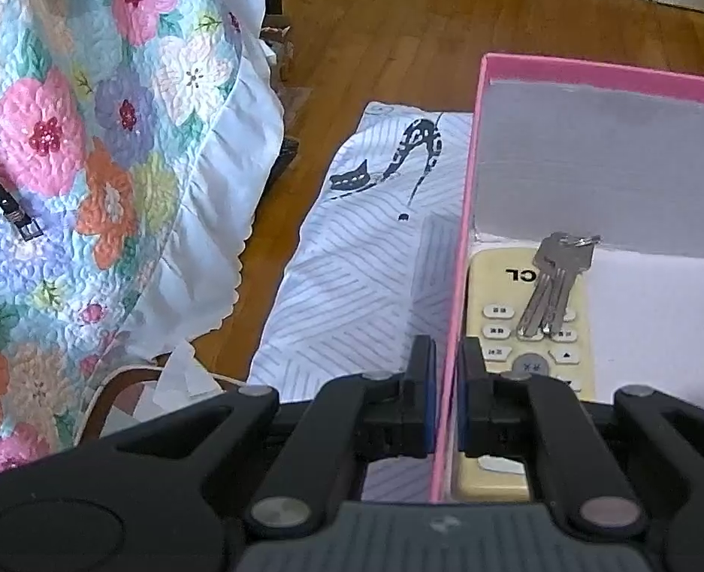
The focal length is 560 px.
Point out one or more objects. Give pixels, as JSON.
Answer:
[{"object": "pink box", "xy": [661, 79]}]

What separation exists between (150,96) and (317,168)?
485mm

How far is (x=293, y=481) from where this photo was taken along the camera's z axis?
7.0 cm

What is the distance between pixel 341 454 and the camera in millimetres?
77

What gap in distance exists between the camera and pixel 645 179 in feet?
0.76

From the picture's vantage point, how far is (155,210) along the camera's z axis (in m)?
0.89

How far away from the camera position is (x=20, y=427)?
2.253 feet

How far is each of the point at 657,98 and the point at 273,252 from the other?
39.01 inches

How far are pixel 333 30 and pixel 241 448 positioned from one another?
171.8cm

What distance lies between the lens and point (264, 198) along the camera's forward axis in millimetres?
1227

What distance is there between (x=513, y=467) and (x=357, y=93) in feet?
4.38

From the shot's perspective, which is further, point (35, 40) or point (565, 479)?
point (35, 40)

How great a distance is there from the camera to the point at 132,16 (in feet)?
2.55

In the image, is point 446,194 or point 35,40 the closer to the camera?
point 446,194

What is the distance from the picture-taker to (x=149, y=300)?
0.94 metres

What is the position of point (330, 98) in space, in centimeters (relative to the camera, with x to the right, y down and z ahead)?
(-6.4, -48.3, 140.2)

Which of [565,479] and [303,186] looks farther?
[303,186]

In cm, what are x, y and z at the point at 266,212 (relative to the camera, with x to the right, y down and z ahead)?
(-18.7, -15.6, 120.4)
